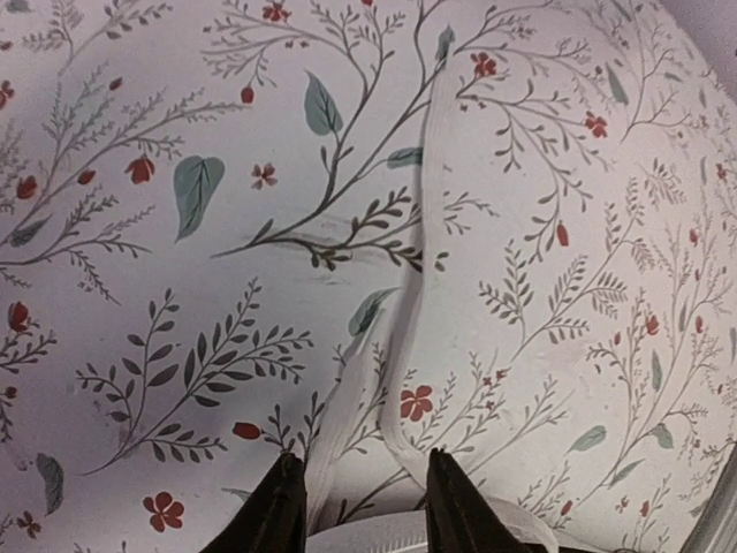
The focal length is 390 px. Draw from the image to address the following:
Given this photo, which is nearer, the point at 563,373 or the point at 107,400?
the point at 107,400

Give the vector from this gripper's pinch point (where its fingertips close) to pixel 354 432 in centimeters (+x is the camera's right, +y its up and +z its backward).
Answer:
(-0.4, -0.7, -4.0)

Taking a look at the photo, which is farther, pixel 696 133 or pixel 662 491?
pixel 696 133

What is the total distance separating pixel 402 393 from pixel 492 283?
0.057 m

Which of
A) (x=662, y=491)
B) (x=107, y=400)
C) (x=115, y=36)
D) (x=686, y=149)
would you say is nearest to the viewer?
(x=107, y=400)

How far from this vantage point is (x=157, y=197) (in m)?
0.132

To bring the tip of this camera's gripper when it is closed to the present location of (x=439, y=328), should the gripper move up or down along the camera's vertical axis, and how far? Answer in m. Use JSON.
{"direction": "up", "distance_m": 0.030}

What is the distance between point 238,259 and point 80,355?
2.83 inches

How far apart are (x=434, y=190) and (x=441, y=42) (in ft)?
0.278

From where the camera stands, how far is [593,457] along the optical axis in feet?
0.505

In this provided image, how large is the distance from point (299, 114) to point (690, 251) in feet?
0.802

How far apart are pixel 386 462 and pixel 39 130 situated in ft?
0.656

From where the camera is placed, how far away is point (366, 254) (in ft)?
0.478

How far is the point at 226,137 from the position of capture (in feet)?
0.462

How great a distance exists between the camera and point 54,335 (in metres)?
0.114

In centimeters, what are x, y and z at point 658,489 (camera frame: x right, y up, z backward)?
(17.2, -12.8, -16.1)

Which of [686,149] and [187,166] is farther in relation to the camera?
[686,149]

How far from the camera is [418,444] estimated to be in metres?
0.138

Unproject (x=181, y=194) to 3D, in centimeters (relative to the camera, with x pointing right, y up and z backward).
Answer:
(-6.8, 2.9, -13.4)

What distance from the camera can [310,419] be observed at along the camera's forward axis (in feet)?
0.431

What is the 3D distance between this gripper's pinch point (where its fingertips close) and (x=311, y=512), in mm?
52

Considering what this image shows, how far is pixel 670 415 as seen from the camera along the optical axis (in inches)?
6.67

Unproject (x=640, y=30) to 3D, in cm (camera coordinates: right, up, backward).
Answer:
(22.9, 20.0, -22.8)

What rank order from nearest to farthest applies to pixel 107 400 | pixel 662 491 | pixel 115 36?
pixel 107 400 → pixel 115 36 → pixel 662 491

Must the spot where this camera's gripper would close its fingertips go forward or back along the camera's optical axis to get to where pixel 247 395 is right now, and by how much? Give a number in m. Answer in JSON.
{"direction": "forward", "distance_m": 0.034}

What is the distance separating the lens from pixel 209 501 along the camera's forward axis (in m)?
0.118

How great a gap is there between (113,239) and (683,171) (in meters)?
0.329
